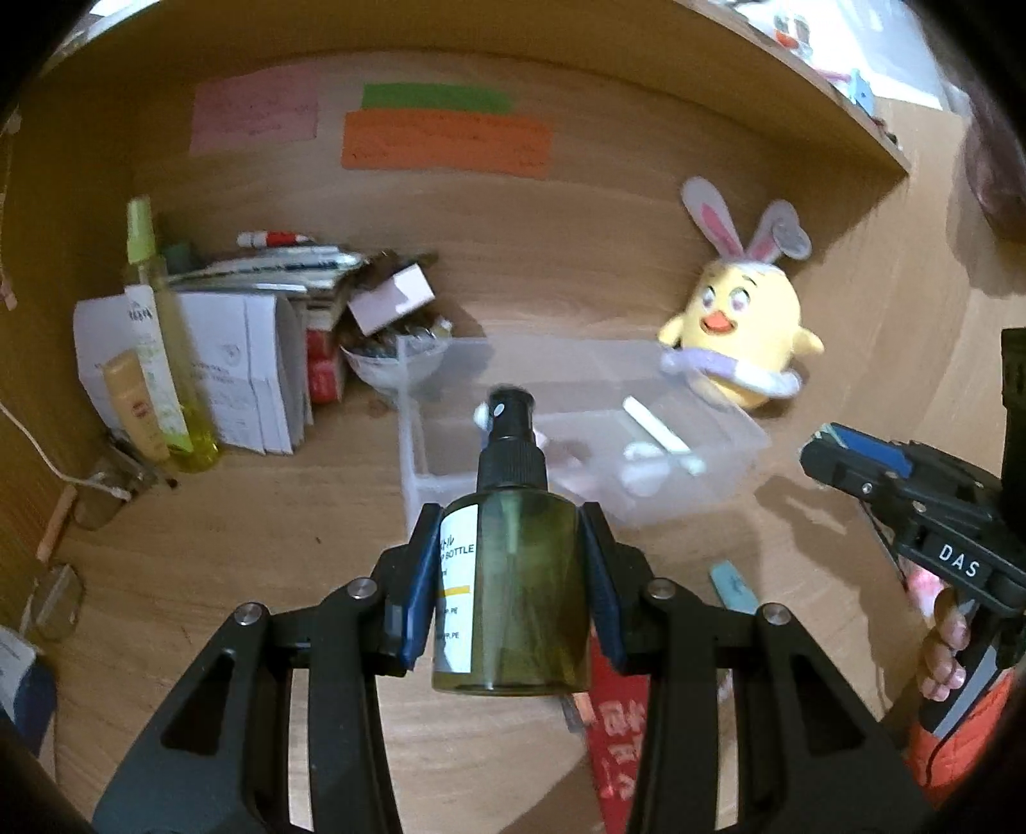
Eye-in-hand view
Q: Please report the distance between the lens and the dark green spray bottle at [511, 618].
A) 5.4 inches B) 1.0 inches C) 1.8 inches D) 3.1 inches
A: D) 3.1 inches
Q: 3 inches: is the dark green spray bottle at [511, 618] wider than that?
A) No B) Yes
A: A) No
